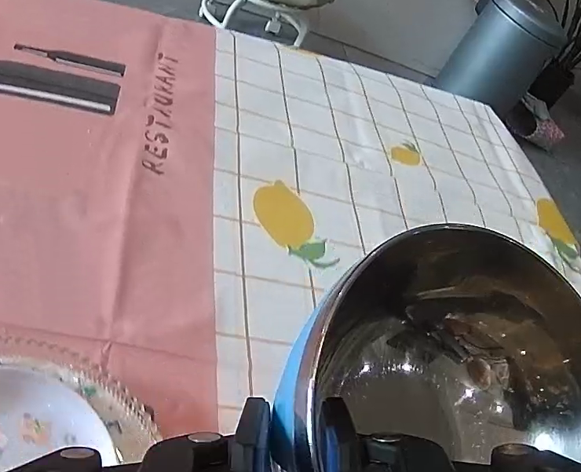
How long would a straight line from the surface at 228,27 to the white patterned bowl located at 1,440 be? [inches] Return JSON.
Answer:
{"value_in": 45.2}
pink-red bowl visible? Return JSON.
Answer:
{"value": false}
